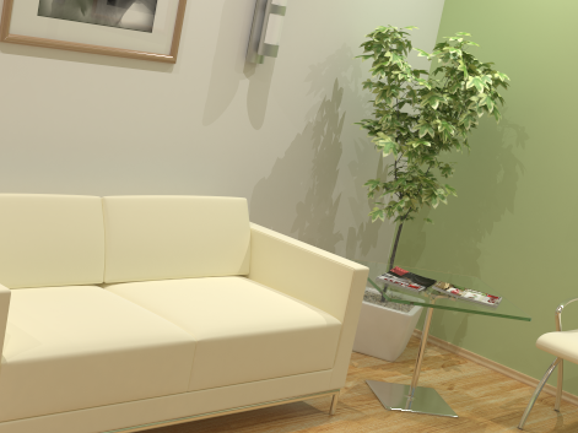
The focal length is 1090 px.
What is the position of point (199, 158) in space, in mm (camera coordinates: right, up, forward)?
(-463, 298, 5594)

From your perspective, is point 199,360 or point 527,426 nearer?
point 199,360

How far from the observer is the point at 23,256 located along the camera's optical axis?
175 inches

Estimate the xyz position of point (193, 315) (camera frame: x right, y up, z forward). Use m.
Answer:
(-0.41, -0.42, 4.59)

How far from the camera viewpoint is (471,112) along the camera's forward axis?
20.0 ft

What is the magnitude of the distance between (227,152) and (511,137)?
5.83 feet

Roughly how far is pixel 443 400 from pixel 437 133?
1.45m

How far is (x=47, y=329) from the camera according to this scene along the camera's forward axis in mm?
4024

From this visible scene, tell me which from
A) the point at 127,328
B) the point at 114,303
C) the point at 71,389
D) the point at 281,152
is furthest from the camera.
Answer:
the point at 281,152

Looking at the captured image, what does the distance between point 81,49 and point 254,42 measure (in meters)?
1.08

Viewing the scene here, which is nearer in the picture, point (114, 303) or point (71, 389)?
point (71, 389)

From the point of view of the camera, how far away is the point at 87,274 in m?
4.72

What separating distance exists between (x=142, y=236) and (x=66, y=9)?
107 centimetres

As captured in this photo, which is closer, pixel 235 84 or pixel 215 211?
pixel 215 211

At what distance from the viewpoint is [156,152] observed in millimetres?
5373

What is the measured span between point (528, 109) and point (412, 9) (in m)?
0.91

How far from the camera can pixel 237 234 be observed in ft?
17.7

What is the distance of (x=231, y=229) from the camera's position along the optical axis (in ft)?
17.6

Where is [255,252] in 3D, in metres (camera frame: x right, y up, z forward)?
(-0.17, -0.18, 5.46)

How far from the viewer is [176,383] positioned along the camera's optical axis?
4366 mm

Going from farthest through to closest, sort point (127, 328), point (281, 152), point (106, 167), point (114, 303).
point (281, 152)
point (106, 167)
point (114, 303)
point (127, 328)

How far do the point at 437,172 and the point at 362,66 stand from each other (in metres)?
0.89

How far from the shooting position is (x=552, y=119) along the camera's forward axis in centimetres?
626
